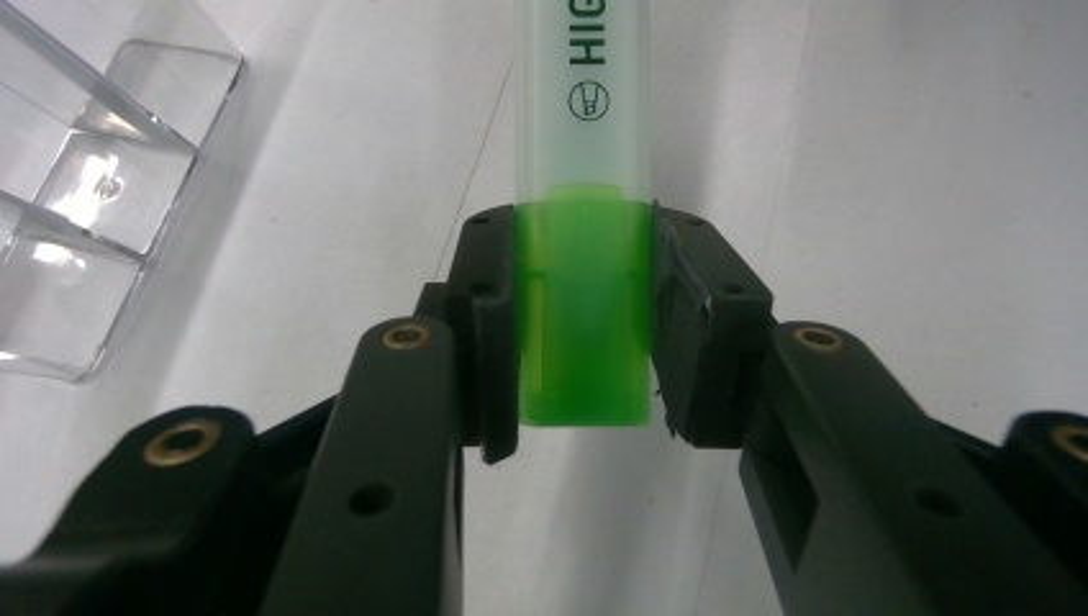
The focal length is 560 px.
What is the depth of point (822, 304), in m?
0.15
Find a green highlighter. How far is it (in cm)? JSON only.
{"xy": [583, 139], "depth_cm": 8.7}
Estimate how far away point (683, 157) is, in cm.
17.0
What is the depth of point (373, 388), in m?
0.07
